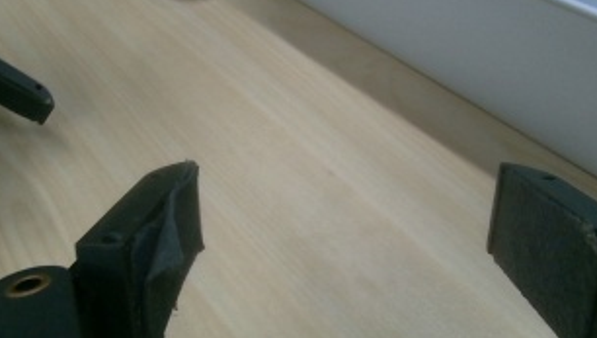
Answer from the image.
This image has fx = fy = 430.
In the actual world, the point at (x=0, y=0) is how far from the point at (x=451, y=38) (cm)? roughly 31.6 centimeters
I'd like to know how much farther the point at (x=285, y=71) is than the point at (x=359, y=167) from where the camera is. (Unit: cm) roughly 3.7 centimeters
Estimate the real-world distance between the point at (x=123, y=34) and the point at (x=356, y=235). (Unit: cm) roughly 20.1 centimeters
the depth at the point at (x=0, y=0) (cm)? roughly 30.7 centimeters
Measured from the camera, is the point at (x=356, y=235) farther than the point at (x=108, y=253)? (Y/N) Y
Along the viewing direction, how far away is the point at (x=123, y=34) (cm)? roughly 27.4 centimeters
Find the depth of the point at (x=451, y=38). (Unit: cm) roughly 18.9 centimeters
